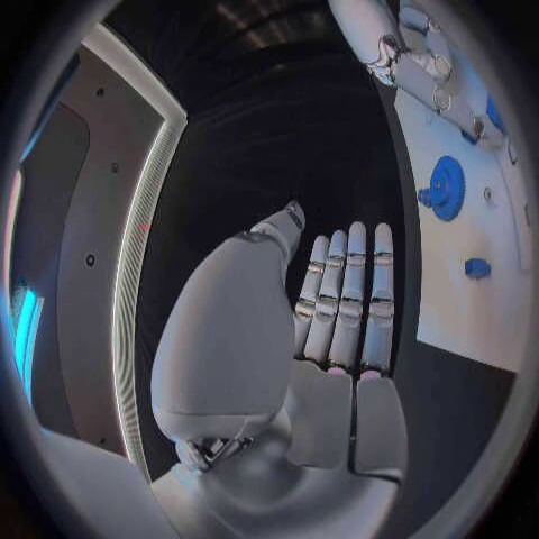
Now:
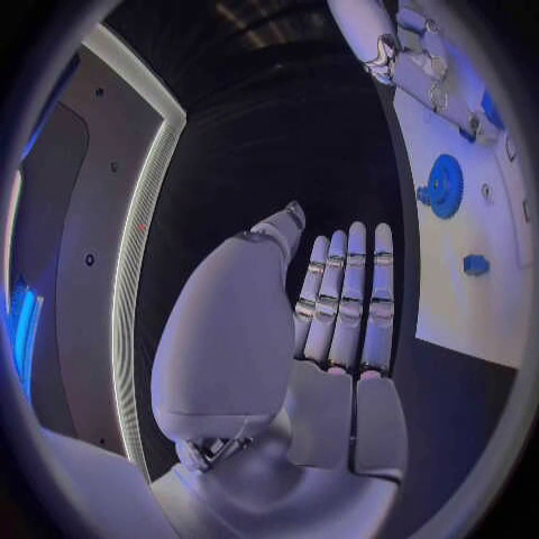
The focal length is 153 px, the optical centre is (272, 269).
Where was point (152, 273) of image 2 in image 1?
[152, 273]
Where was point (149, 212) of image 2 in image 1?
[150, 213]
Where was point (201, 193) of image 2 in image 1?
[202, 194]
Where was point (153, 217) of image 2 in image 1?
[154, 217]
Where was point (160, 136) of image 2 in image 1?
[160, 136]
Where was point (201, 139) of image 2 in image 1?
[202, 140]
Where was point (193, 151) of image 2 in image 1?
[194, 151]
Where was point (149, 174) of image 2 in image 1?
[150, 175]
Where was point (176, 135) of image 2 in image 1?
[177, 135]
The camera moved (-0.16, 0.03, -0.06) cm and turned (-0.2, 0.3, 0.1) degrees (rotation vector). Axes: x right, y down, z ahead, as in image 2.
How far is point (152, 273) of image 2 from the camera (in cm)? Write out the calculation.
Match in image 1: (152, 273)
Lens distortion: too large to triangulate
Depth: about 82.8 cm
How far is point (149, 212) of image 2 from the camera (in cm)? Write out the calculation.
Match in image 1: (150, 213)
Lens distortion: too large to triangulate
Depth: about 96.2 cm
